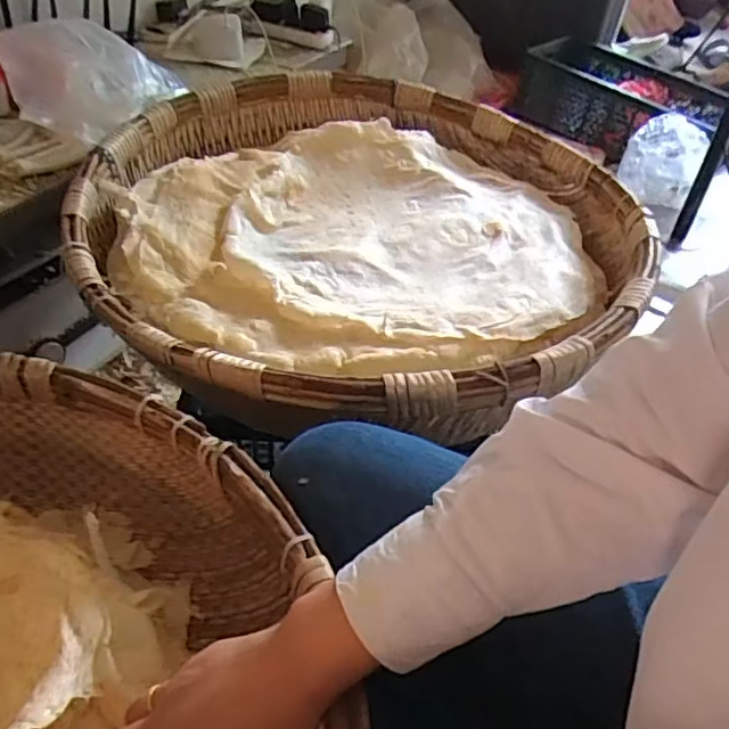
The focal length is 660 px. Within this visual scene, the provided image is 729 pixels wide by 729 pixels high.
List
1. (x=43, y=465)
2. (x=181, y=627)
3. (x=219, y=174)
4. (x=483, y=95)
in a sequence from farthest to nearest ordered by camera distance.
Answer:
(x=483, y=95) > (x=219, y=174) > (x=43, y=465) > (x=181, y=627)

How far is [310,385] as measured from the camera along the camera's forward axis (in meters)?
0.567

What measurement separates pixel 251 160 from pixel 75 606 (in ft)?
2.015

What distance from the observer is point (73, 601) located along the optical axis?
46.2cm

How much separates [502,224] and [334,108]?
1.295ft

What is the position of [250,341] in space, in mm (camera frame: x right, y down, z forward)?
(-111, -23, 637)

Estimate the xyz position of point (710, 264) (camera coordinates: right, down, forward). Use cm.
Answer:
(88.1, -25.4, 167.9)

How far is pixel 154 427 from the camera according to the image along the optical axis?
21.06 inches

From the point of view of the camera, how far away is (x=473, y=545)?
0.346 m

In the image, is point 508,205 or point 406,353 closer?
point 406,353

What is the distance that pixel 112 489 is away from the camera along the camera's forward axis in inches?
23.67

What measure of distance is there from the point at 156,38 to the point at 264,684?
114.0cm

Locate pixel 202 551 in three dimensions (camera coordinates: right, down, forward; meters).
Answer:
(-0.137, 0.158, 0.556)

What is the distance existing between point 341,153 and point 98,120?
1.058 feet

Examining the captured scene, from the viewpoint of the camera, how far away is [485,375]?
1.890 feet

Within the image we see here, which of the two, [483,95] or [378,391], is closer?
[378,391]

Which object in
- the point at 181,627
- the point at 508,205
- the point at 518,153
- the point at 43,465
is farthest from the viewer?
the point at 518,153

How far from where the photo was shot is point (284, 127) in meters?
1.053

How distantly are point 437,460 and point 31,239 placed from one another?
685mm

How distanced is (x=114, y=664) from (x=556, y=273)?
0.612 m

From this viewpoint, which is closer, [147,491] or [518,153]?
[147,491]

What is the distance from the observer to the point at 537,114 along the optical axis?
2062 mm

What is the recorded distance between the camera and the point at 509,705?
550 millimetres
